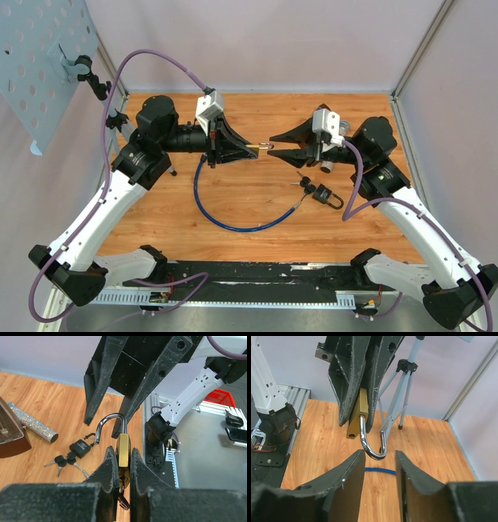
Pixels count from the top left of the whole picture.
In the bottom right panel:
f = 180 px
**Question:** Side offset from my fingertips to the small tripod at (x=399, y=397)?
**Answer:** Roughly 4.5 centimetres right.

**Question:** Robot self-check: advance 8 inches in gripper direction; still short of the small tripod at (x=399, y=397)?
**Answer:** Yes

